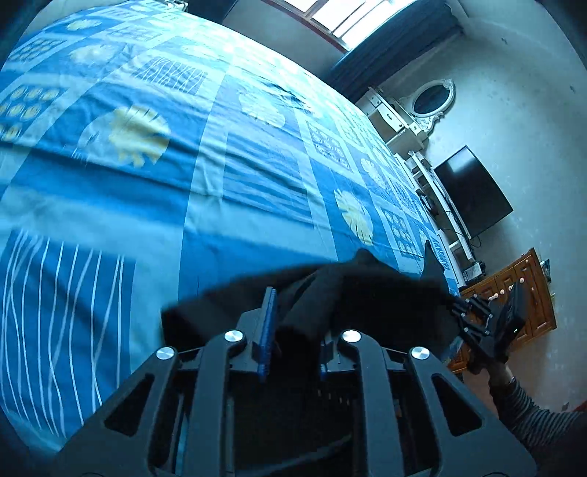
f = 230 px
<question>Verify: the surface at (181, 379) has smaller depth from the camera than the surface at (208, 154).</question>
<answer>Yes.</answer>
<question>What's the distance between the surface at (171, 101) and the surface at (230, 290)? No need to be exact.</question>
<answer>328 mm.</answer>
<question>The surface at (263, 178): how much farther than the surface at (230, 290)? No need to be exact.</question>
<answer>141 mm.</answer>
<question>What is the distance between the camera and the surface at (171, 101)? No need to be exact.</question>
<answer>288 mm.</answer>
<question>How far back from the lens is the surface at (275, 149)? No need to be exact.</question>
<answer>400 mm.</answer>
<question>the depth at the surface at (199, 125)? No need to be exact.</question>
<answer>299 mm.</answer>
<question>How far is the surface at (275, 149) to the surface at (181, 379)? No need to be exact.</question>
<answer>401 mm.</answer>
